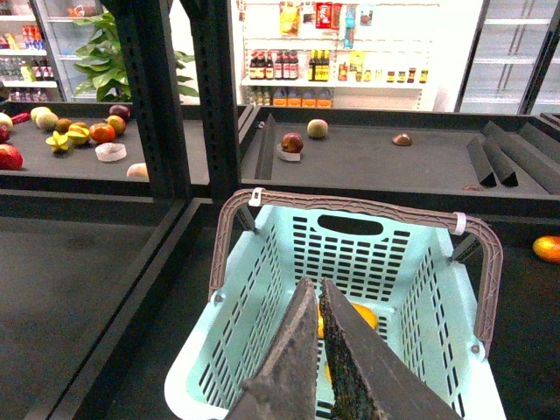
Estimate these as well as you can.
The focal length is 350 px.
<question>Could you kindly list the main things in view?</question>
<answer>There is a pale green basket with a brown handle and some orange items inside, various fruit-like items, a pale pleated bun-like item, bottles on shelves, hanging packets and a leafy plant.</answer>
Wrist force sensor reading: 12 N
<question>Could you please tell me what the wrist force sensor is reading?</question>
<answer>12 N</answer>
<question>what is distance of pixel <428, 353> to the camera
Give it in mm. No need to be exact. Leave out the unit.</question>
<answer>435</answer>
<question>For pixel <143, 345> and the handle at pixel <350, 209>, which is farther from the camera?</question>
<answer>pixel <143, 345></answer>
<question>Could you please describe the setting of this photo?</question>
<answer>It looks like a shop or supermarket display, with dark counters and stocked shelves behind them.</answer>
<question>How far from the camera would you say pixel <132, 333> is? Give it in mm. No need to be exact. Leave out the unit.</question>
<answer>541</answer>
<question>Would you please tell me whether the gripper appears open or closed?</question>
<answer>It appears closed.</answer>
